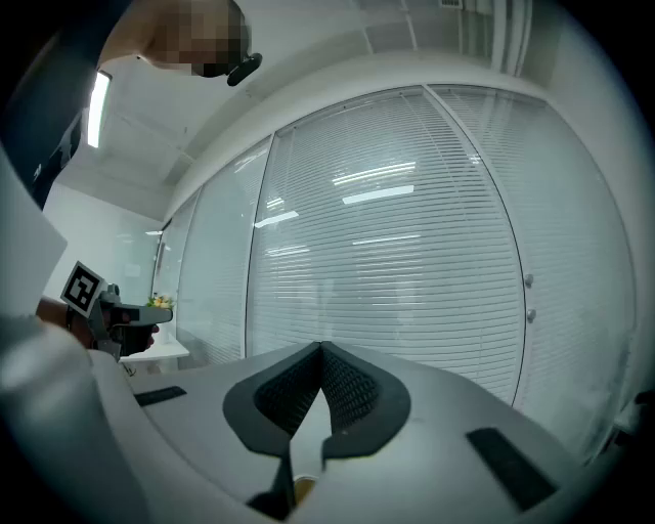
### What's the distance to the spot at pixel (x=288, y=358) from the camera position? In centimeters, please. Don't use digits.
Eight centimetres.

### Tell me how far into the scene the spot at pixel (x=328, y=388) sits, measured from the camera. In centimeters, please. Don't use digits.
Nine centimetres.

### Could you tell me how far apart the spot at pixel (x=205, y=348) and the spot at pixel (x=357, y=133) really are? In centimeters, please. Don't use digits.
One hundred forty-nine centimetres.

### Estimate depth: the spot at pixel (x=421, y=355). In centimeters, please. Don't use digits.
Thirty-seven centimetres.

